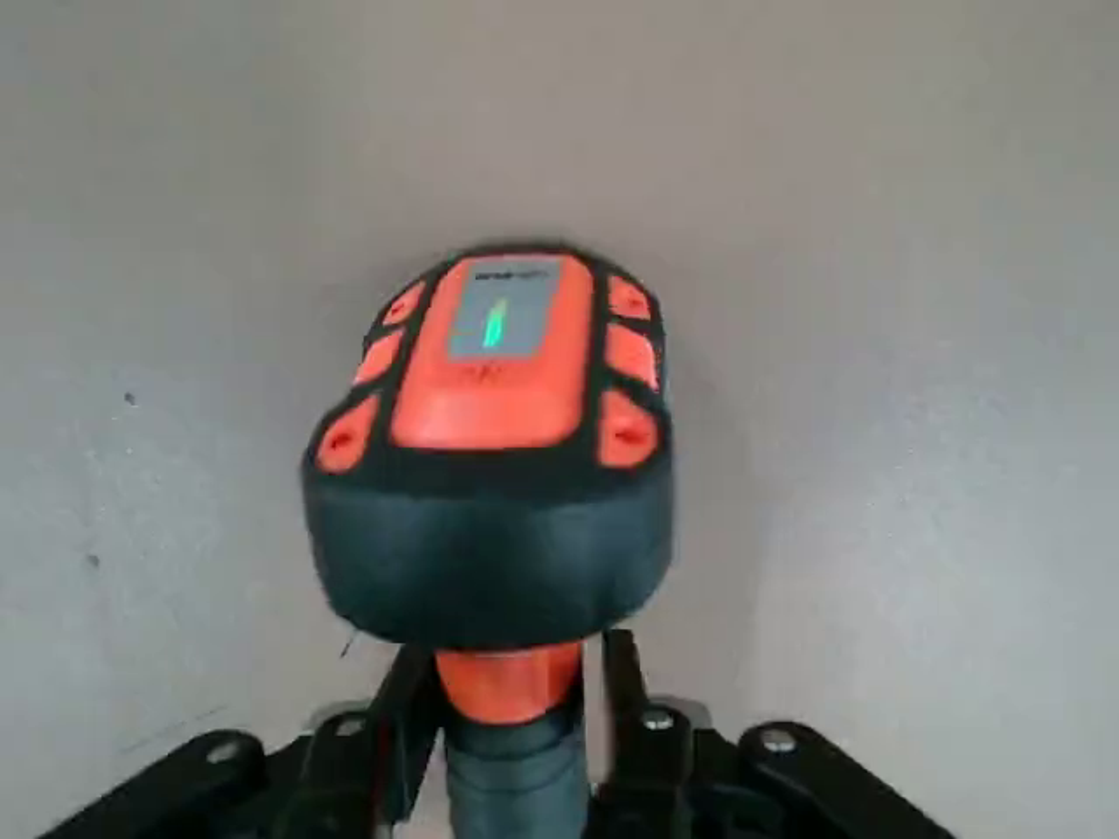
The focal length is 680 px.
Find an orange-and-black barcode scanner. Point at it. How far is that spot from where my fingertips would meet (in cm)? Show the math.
Where the fingertips would meet: pixel (524, 659), depth ≈ 15.6 cm
Orange-and-black barcode scanner: pixel (486, 472), depth ≈ 10.2 cm
Forward = object depth − fingertip depth = 10.2 − 15.6 = -5.4 cm
Right of the fingertips ≈ -0.3 cm
Down from the fingertips ≈ -4.7 cm
Straight-line distance = √(forward² + right² + down²) = √((-5.4)² + (-0.3)² + (-4.7)²) = 7.2 cm
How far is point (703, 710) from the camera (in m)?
0.208
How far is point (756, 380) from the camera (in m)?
0.186
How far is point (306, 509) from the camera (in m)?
0.109
